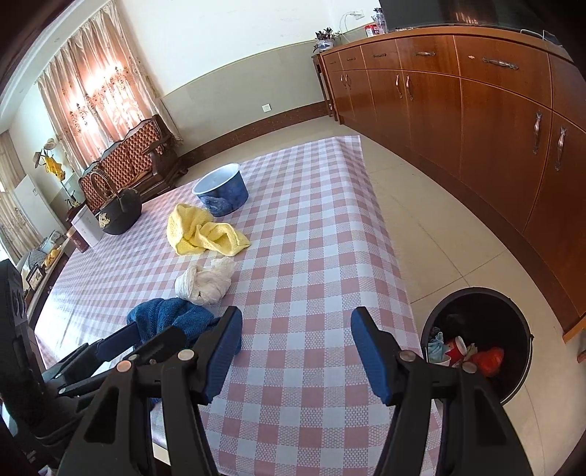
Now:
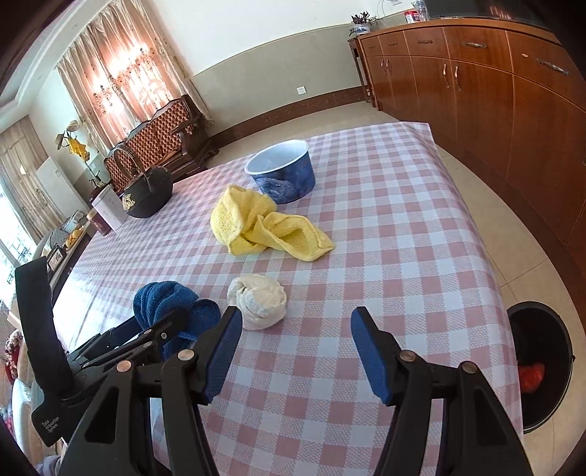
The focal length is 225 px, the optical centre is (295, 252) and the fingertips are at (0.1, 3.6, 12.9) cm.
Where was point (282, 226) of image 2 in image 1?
[214, 232]
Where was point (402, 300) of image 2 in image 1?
[291, 277]
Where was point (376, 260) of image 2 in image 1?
[278, 251]
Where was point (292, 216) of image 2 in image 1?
[219, 224]
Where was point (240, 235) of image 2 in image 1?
[185, 240]
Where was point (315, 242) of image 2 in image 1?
[235, 241]
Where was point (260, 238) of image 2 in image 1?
[199, 241]
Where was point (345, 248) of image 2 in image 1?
[258, 245]
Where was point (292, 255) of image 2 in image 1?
[221, 252]
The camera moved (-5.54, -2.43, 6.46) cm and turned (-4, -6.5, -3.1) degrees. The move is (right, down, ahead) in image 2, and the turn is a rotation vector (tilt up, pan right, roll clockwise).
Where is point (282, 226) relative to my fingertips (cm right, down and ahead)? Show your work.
Same point in image 1: (214, 232)
Lens distortion: too large to triangulate
Depth ≈ 20.5 cm
Right of the camera = (x − centre x) × depth ÷ focal length = (282 − 295) × 20.5 ÷ 225 = -1.2 cm
Down from the camera = (y − centre y) × depth ÷ focal length = (226 − 252) × 20.5 ÷ 225 = -2.4 cm
From the fingertips = (right, down, depth) − fingertips = (-1.2, -2.4, 20.5) − (0.1, 3.6, 12.9) = (-1.3, -6.0, 7.6) cm
Between the fingers? no
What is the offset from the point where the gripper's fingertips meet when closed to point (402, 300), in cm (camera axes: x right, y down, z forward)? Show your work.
Same point in image 1: (291, 277)
Lens distortion: too large to triangulate
Depth ≈ 14.1 cm
Right of the camera ≈ 7.4 cm
Down from the camera ≈ 3.4 cm
From the fingertips = (right, down, depth) − fingertips = (7.4, 3.4, 14.1) − (0.1, 3.6, 12.9) = (7.3, -0.2, 1.2) cm
Between the fingers? no
